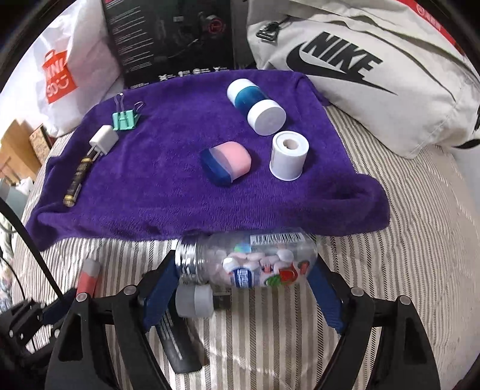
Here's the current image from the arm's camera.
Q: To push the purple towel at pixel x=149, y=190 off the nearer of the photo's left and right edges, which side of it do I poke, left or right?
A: Right.
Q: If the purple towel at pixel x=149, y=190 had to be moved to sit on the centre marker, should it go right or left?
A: Right.
